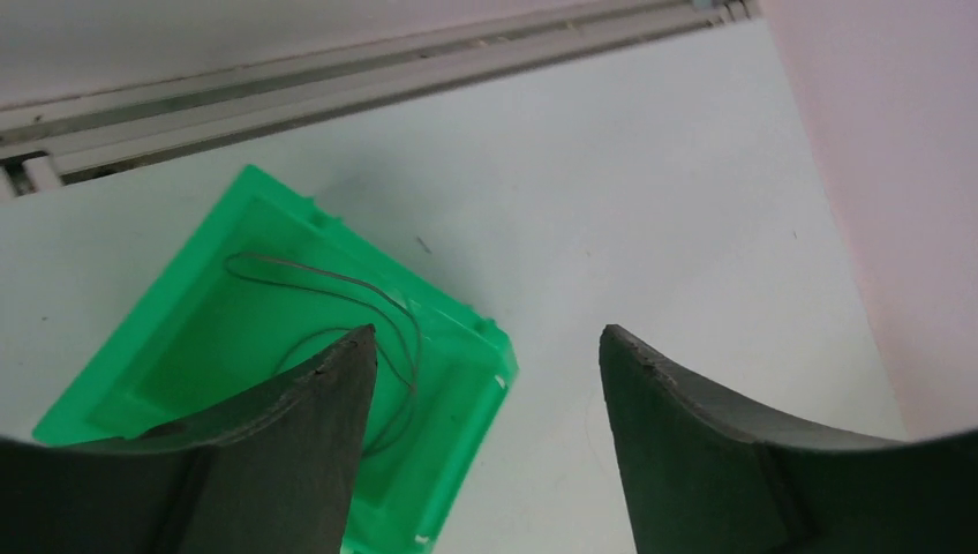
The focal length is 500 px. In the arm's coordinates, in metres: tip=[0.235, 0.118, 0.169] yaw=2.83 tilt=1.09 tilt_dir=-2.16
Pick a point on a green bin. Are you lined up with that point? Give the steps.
Green bin: at (208, 346)
Where the gripper would land if it went straight down: (360, 348)
Error right in the image ≈ -0.078 m
Error up in the image ≈ 0.000 m
Image right, in the arm's axes = (cos(yaw), sin(yaw)) = (cos(2.83), sin(2.83)) = (-0.952, 0.307)
Image up, in the arm's axes = (-sin(yaw), cos(yaw)) = (-0.307, -0.952)
Move = error right × image right + error up × image up = -0.078 × (-0.952, 0.307) + 0.000 × (-0.307, -0.952) = (0.074, -0.024) m
Goal = tip + move = (0.235, 0.118) + (0.074, -0.024) = (0.309, 0.094) m
Distance to move = √(0.074² + (-0.024)²) = 0.078 m
Lined up (within 0.02 m)? 0.078 ≥ 0.02, so no
